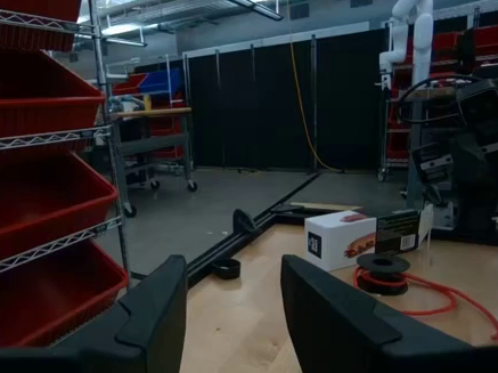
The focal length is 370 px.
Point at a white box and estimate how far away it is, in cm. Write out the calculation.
Position in the image: (341, 240)
Edges: (307, 242), (375, 239)
Apparent span = sqrt((375 - 307)^2 + (242 - 239)^2) = 68 px
Real span ≈ 10.6 cm
Depth = focal length * real span / apparent span = 370 * 10.6 / 68 = 57.7 cm
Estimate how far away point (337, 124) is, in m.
4.224
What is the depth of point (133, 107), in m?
3.555
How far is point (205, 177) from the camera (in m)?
4.869
